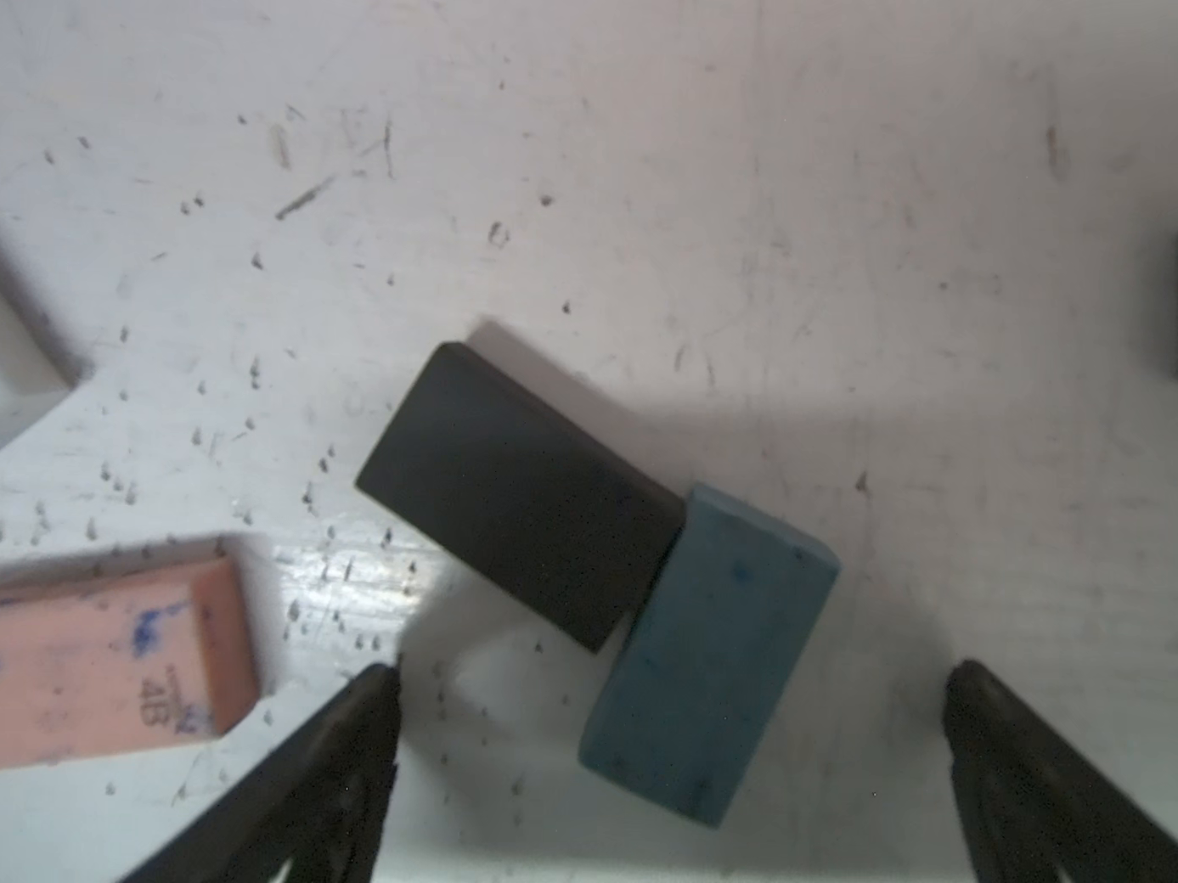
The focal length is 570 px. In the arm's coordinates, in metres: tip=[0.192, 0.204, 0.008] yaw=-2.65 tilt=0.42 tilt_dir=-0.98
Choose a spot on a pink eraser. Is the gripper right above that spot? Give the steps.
Pink eraser: at (76, 677)
Going straight down, the gripper lands at: (677, 694)
Gap right in the picture ≈ -0.091 m
Gap up in the picture ≈ 0.007 m
Picture right, in the arm's axes = (cos(yaw), sin(yaw)) = (cos(-2.65), sin(-2.65)) = (-0.882, -0.472)
Picture up, in the arm's axes = (-sin(yaw), cos(yaw)) = (0.472, -0.882)
Move = gap right * picture right + gap up * picture up = -0.091 * (-0.882, -0.472) + 0.007 * (0.472, -0.882) = (0.084, 0.037) m
Target = tip + move = (0.192, 0.204) + (0.084, 0.037) = (0.276, 0.241) m
Length of the move = sqrt(0.084^2 + 0.037^2) = 0.092 m
Lined up (within 0.02 m)? 0.092 >= 0.02, so no
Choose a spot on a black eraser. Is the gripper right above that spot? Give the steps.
Black eraser: at (517, 491)
Going straight down, the gripper lands at: (677, 694)
Gap right in the picture ≈ -0.024 m
Gap up in the picture ≈ 0.033 m
Picture right, in the arm's axes = (cos(yaw), sin(yaw)) = (cos(-2.65), sin(-2.65)) = (-0.882, -0.472)
Picture up, in the arm's axes = (-sin(yaw), cos(yaw)) = (0.472, -0.882)
Move = gap right * picture right + gap up * picture up = -0.024 * (-0.882, -0.472) + 0.033 * (0.472, -0.882) = (0.037, -0.018) m
Target = tip + move = (0.192, 0.204) + (0.037, -0.018) = (0.229, 0.186) m
Length of the move = sqrt(0.037^2 + (-0.018)^2) = 0.041 m
Lined up (within 0.02 m)? 0.041 >= 0.02, so no
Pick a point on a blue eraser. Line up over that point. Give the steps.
Blue eraser: at (702, 659)
Going straight down, the gripper lands at: (677, 694)
Gap right in the picture ≈ 0.005 m
Gap up in the picture ≈ 0.010 m
Picture right, in the arm's axes = (cos(yaw), sin(yaw)) = (cos(-2.65), sin(-2.65)) = (-0.882, -0.472)
Picture up, in the arm's axes = (-sin(yaw), cos(yaw)) = (0.472, -0.882)
Move = gap right * picture right + gap up * picture up = 0.005 * (-0.882, -0.472) + 0.010 * (0.472, -0.882) = (0.000, -0.011) m
Target = tip + move = (0.192, 0.204) + (0.000, -0.011) = (0.192, 0.193) m
Length of the move = sqrt(0.000^2 + (-0.011)^2) = 0.011 m
Lined up already (within 0.02 m)? 0.011 < 0.02, so yes
